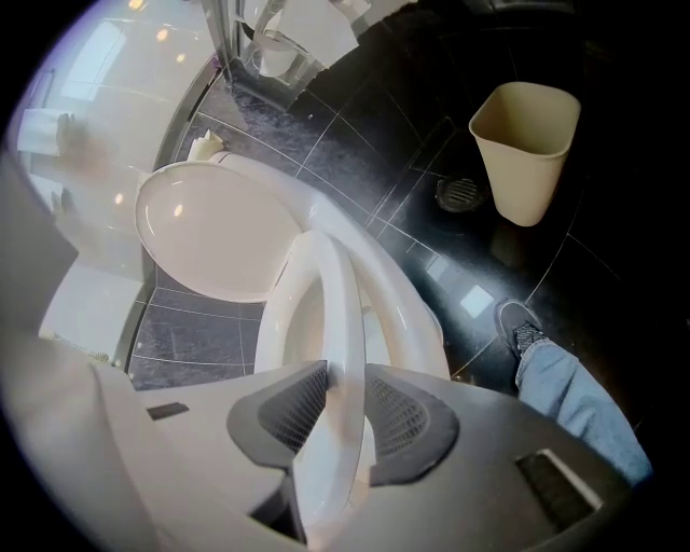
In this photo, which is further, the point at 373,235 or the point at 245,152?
the point at 373,235

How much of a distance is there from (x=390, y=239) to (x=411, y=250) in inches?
4.59

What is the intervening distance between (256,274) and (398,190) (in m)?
0.713

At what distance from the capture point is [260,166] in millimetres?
368

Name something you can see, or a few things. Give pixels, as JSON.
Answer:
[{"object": "toilet seat", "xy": [328, 314]}, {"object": "bowl", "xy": [402, 305]}]

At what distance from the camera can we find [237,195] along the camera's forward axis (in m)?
0.298

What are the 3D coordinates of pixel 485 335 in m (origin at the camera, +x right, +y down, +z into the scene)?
(0.406, 0.161, 0.377)

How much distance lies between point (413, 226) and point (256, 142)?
2.139 ft

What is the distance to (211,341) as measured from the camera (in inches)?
20.10

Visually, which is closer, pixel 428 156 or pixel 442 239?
pixel 442 239

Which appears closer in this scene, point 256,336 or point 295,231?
point 295,231

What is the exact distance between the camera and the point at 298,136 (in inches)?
17.14

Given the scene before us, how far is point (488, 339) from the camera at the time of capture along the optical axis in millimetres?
367

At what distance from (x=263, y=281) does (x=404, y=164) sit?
0.801 metres

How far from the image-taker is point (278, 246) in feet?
1.283

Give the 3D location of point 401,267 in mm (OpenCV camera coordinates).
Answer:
(221, -50, 632)

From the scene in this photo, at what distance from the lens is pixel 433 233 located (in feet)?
1.831

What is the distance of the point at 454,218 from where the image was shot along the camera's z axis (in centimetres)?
50.8
